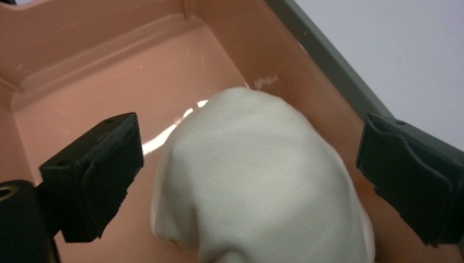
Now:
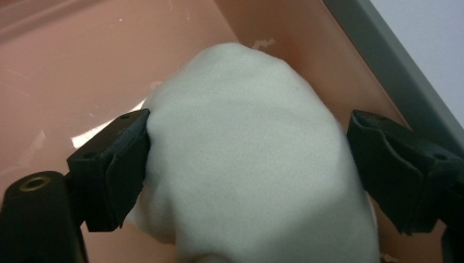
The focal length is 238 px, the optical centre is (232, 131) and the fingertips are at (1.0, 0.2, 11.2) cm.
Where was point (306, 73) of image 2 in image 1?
[303, 108]
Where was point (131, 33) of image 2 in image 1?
[157, 78]
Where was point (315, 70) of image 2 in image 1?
[310, 105]
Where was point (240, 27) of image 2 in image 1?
[246, 68]
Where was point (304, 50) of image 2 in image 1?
[300, 89]
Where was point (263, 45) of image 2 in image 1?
[266, 83]
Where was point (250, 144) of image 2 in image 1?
[257, 164]
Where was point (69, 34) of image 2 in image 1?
[105, 80]
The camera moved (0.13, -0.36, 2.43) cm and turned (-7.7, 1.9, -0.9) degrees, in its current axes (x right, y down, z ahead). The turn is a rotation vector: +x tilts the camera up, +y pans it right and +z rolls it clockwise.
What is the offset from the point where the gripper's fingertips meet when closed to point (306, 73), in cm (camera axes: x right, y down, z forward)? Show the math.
Same point in image 1: (303, 108)
Lens distortion: small
Corrected for the turn = (303, 108) rotated by (7.7, -1.9, 0.9) degrees = (297, 77)
Shift in x = 297 − 306 = -9 px, too small to triangulate
Depth by eye ≈ 12.5 cm
Right of the camera = (x − centre x) × depth ÷ focal length = (306 − 232) × 12.5 ÷ 238 = 3.9 cm
Down from the camera = (y − centre y) × depth ÷ focal length = (73 − 131) × 12.5 ÷ 238 = -3.0 cm
From the fingertips = (right, down, depth) − fingertips = (3.9, -3.0, 12.5) − (1.0, 0.2, 11.2) = (2.9, -3.2, 1.3) cm
Would closing now pinch that exact spot? no
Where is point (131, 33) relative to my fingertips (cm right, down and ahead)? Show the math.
Same point in image 1: (157, 78)
Lens distortion: small
Corrected for the turn = (157, 78) rotated by (7.7, -1.9, 0.9) degrees = (146, 41)
Shift in x = 146 − 131 = 15 px
Pixels from centre = 146 − 232 = -86 px
Depth = (focal length × move right − pixels from centre × move ahead) ÷ shift = (238 × 0.13 − (-86) × 2.43) ÷ 15 = (30.94 − (-208.98)) ÷ 15 = 239.92 ÷ 15 = 16.0 cm
Right of the camera = (x − centre x) × depth ÷ focal length = (131 − 232) × 16.0 ÷ 238 = -6.8 cm
Down from the camera = (y − centre y) × depth ÷ focal length = (33 − 131) × 16.0 ÷ 238 = -6.6 cm
From the fingertips = (right, down, depth) − fingertips = (-6.8, -6.6, 16.0) − (1.0, 0.2, 11.2) = (-7.8, -6.8, 4.8) cm
Would closing now pinch that exact spot? no
